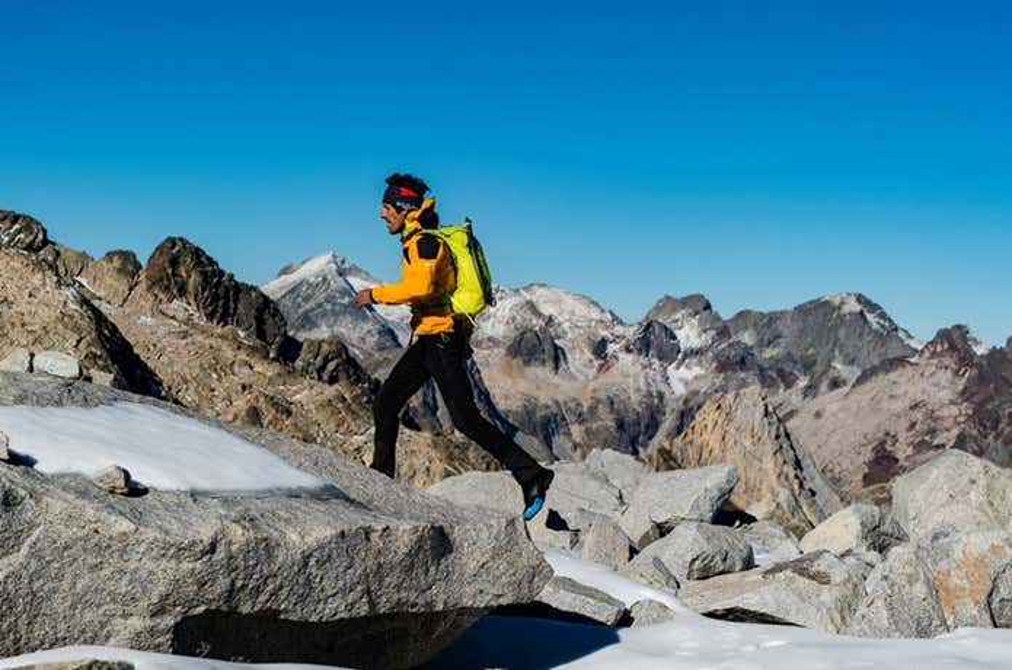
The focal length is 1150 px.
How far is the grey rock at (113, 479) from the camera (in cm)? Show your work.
Endpoints: (97, 472), (134, 490)
True size ≈ 29.6 cm
Size in the image = √((134 − 97)² + (490 − 472)²) = 41 px
Distance = focal length × true size / size in the image = 1150 × 29.6 / 41 = 830.2 cm
